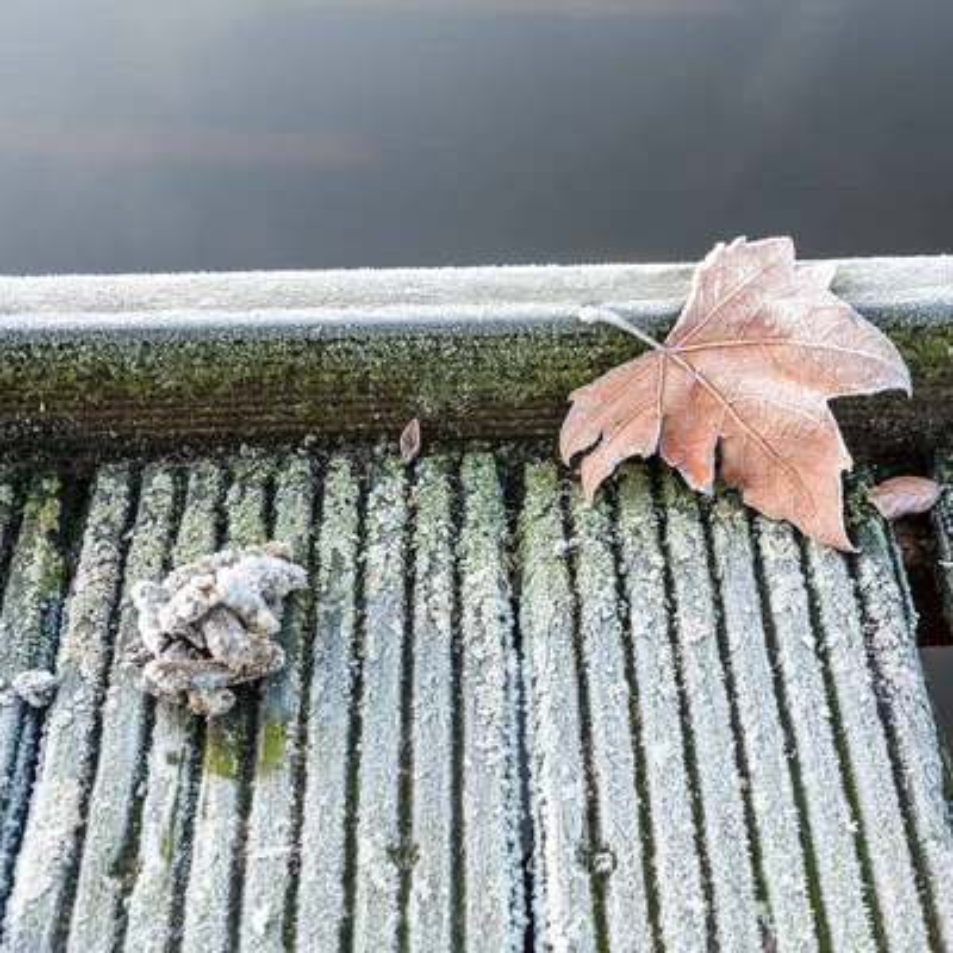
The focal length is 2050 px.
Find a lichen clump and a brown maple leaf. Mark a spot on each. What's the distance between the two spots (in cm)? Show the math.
Lichen clump: pixel (213, 625), depth ≈ 70.1 cm
Brown maple leaf: pixel (742, 389), depth ≈ 75.1 cm
Gap in the image plane ≈ 20.2 cm
Depth gap = 75.1 - 70.1 = 5.0 cm
Distance = sqrt(gap in the image plane^2 + depth gap^2) = sqrt(20.2^2 + 5.0^2) = 20.8 cm
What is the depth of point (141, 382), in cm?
75.7
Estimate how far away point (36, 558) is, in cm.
74.6
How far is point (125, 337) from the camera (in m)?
0.743
